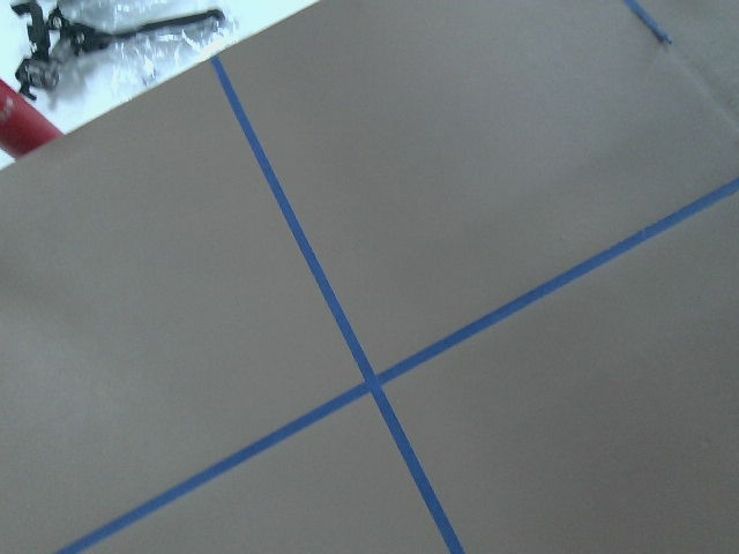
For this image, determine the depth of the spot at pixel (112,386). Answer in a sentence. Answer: In this image, the depth of the spot at pixel (112,386) is roughly 49 centimeters.
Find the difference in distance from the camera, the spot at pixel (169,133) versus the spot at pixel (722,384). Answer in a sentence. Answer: Subtracting the depth of the spot at pixel (722,384) from that of the spot at pixel (169,133) gives 15 centimeters.
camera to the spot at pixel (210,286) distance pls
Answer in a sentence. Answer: The spot at pixel (210,286) sits 51 centimeters from the camera.
